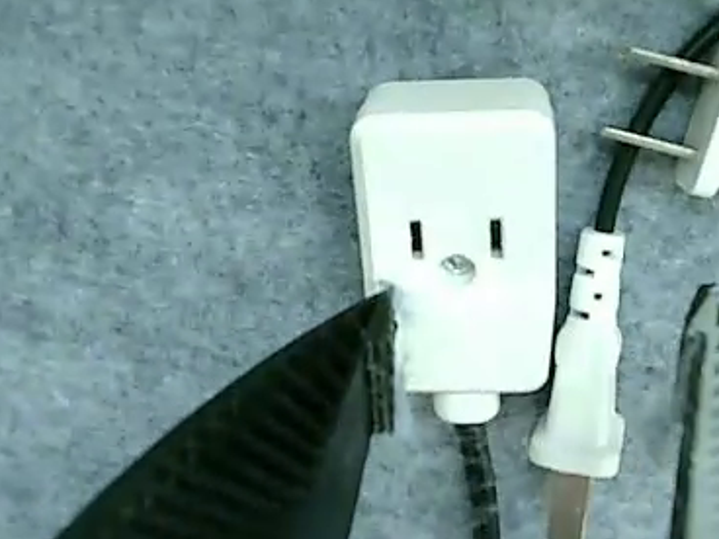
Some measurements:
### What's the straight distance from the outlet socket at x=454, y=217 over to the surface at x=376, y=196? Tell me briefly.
About 0.013 m, straight-line.

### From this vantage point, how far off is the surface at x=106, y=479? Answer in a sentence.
It's about 0.188 m away.

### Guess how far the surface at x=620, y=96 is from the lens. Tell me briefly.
Roughly 0.146 m from the viewpoint.

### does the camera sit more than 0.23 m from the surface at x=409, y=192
No.

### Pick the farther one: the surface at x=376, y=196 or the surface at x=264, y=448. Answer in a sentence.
The surface at x=376, y=196 is farther.

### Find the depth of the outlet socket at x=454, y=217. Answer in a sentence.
The outlet socket at x=454, y=217 sits about 0.139 m away.

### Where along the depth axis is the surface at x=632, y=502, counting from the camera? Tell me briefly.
Somewhere near 0.174 m.

